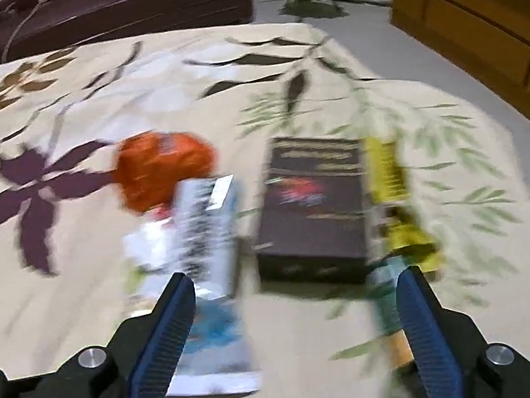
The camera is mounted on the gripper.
1. Could you tell me the width of the dark box at 312,232?
5.0 centimeters.
2. i need the depth for the dark box at 312,232
17.7 centimeters.
